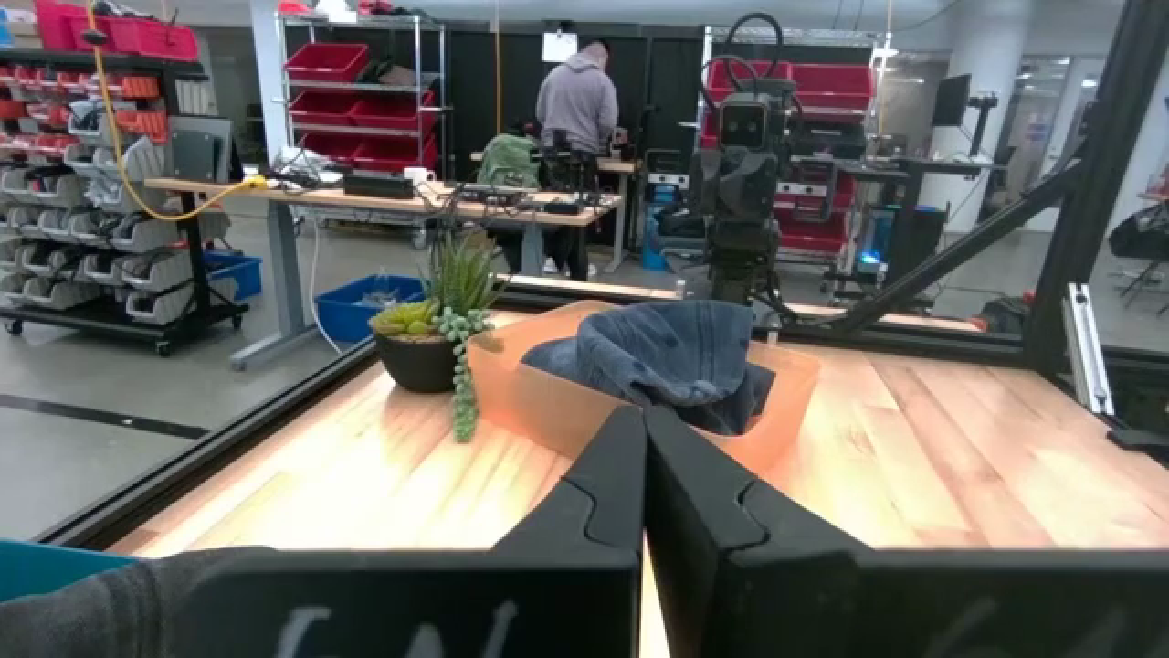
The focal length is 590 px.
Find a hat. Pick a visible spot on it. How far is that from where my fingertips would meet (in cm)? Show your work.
Where the fingertips would meet: pixel (644, 438), depth ≈ 11.0 cm
Hat: pixel (685, 357), depth ≈ 48.9 cm
Ahead = object depth − fingertip depth = 48.9 − 11.0 = 37.9 cm
Right of the fingertips ≈ 6.9 cm
Down from the fingertips ≈ 0.0 cm
Distance = √(ahead² + right² + down²) = √(37.9² + 6.9² + 0.0²) = 38.5 cm
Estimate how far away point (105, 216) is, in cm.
260.3
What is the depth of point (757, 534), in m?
0.06
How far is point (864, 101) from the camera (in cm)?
351.8
